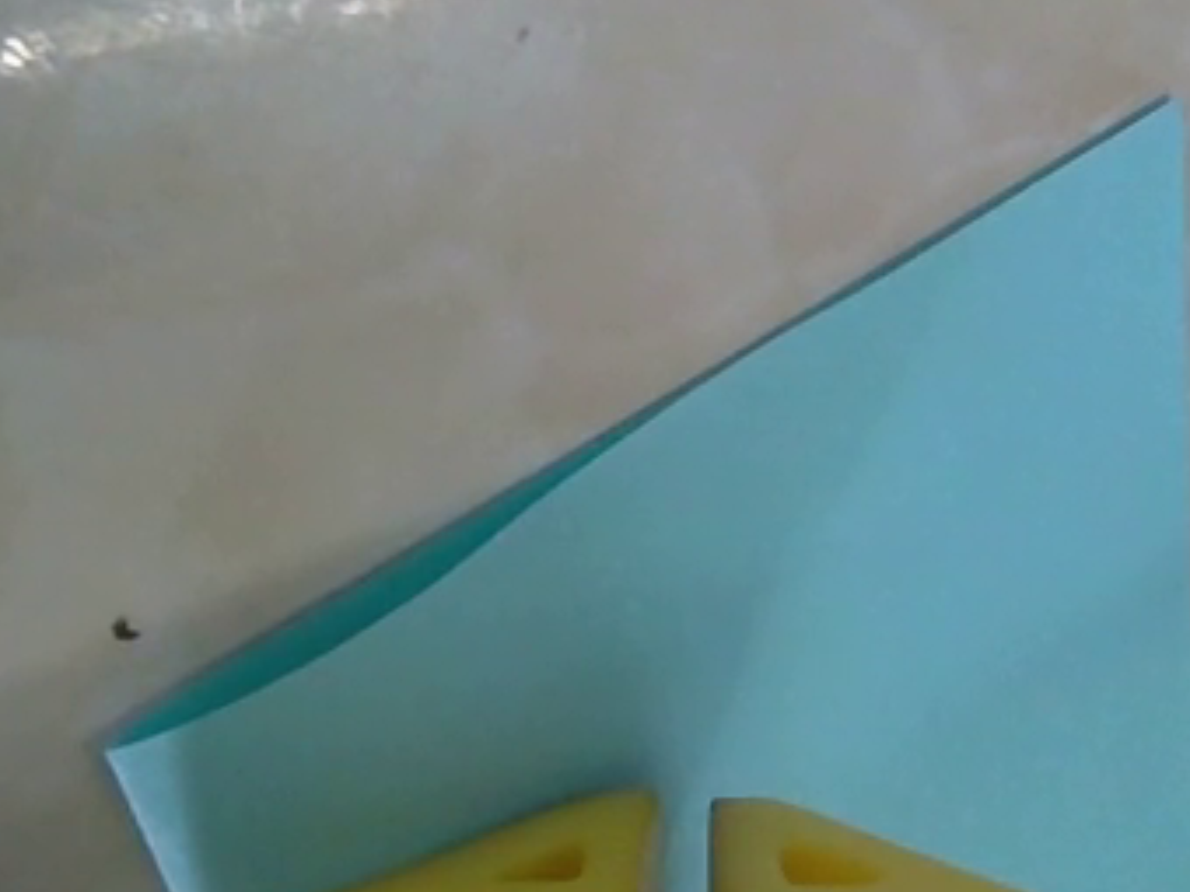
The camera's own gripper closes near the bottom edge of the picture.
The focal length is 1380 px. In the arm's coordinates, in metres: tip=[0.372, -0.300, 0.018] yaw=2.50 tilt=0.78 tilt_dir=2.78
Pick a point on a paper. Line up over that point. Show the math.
Paper: pixel (908, 561)
Where the gripper would land: (657, 847)
Gap right in the image ≈ 0.026 m
Gap up in the image ≈ 0.014 m
Image right, in the arm's axes = (cos(yaw), sin(yaw)) = (cos(2.50), sin(2.50)) = (-0.801, 0.598)
Image up, in the arm's axes = (-sin(yaw), cos(yaw)) = (-0.598, -0.801)
Move = gap right × image right + gap up × image up = 0.026 × (-0.801, 0.598) + 0.014 × (-0.598, -0.801) = (-0.029, 0.004) m
Goal = tip + move = (0.372, -0.300) + (-0.029, 0.004) = (0.343, -0.296) m
Length of the move = √((-0.029)² + 0.004²) = 0.029 m
Lined up to begin with (within 0.02 m)? 0.029 ≥ 0.02, so no
